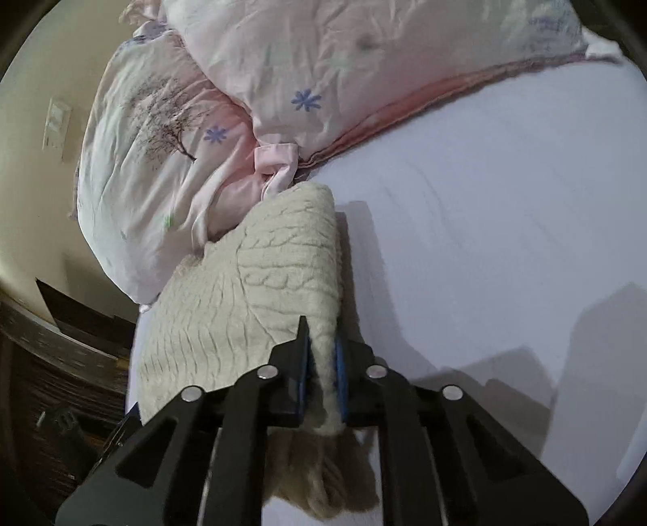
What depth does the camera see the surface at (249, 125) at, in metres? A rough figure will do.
0.26 m.

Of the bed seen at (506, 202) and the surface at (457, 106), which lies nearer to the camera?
The bed seen at (506, 202).

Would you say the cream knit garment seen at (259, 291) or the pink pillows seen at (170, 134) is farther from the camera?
The pink pillows.

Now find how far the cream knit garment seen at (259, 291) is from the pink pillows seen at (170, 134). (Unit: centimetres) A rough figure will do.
24 cm.

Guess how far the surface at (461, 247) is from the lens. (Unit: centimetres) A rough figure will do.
12 cm.

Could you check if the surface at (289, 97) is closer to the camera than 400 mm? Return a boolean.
True

